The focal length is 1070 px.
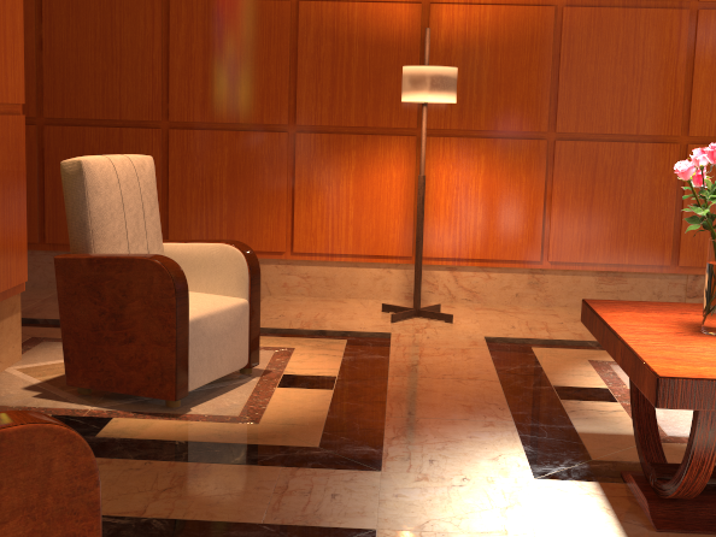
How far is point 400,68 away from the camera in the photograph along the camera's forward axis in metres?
6.57

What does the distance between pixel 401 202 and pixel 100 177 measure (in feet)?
8.83

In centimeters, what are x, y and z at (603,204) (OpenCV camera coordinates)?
(151, -40, 663)

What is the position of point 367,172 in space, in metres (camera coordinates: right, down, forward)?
(0.06, -0.60, 6.66)

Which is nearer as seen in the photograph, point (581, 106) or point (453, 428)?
point (453, 428)

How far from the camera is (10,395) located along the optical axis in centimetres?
429

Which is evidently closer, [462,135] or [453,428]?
[453,428]

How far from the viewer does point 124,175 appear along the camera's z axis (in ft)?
14.7

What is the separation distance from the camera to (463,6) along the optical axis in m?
6.50

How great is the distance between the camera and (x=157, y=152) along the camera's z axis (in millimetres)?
6706

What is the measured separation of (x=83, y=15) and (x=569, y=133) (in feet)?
10.1

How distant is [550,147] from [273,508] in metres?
4.02

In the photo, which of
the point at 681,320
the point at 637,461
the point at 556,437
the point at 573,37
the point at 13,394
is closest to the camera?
the point at 681,320

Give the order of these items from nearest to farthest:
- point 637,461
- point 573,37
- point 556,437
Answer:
point 637,461
point 556,437
point 573,37

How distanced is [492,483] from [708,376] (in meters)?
0.96

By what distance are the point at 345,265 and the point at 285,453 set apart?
3203mm

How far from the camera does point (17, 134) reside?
4.66m

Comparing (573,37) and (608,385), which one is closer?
(608,385)

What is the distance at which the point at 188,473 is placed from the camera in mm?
3437

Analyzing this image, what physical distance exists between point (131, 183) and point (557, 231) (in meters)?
3.07

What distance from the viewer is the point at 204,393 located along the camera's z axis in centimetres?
443

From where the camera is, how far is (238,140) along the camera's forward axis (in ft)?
21.9

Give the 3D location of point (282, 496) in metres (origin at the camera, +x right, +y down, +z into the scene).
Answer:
(-0.23, 0.70, 3.26)
